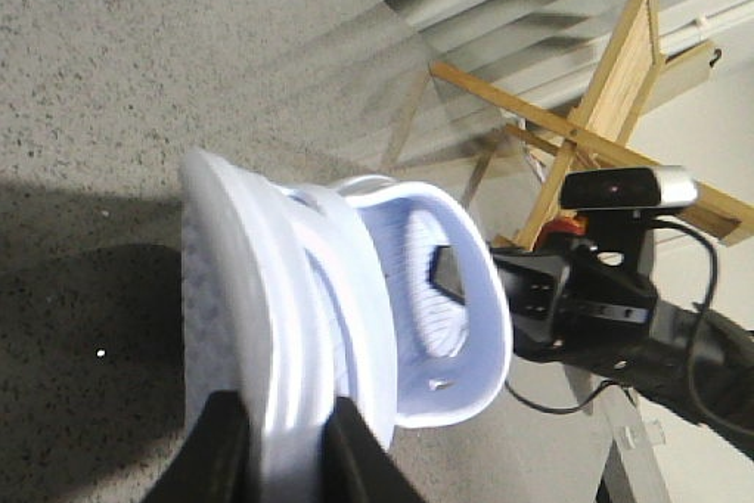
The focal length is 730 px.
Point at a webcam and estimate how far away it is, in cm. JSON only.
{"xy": [629, 189], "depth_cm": 41.8}
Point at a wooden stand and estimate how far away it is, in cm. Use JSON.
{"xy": [596, 84], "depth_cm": 82.3}
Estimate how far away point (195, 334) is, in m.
0.17
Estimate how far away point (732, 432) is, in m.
0.44
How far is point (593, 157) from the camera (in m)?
0.86
